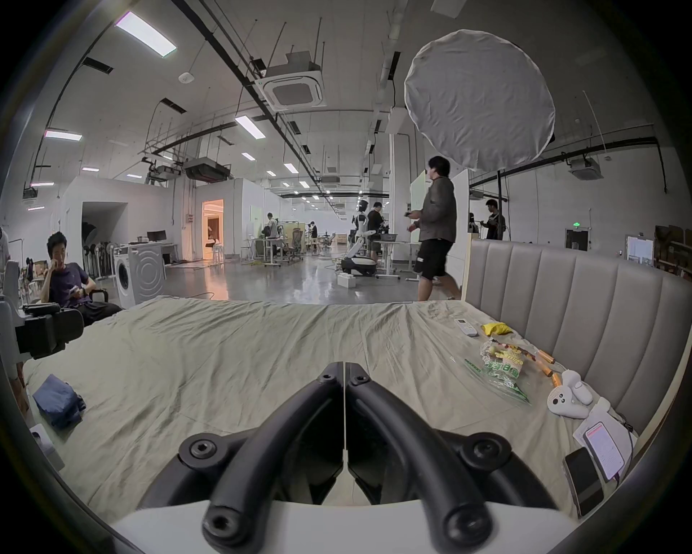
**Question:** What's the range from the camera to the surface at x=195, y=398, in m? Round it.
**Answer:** Maybe 0.32 meters.

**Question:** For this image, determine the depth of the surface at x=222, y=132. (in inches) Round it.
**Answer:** Its depth is about 194 inches.

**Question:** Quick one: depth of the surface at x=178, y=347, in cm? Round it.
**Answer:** The surface at x=178, y=347 sits about 50 centimeters away.

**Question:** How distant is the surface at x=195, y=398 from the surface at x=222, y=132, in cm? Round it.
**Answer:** Just about 792 centimeters.

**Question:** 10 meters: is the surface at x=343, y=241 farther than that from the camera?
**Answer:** nope

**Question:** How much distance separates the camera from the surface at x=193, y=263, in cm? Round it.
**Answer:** It's 559 centimeters away.

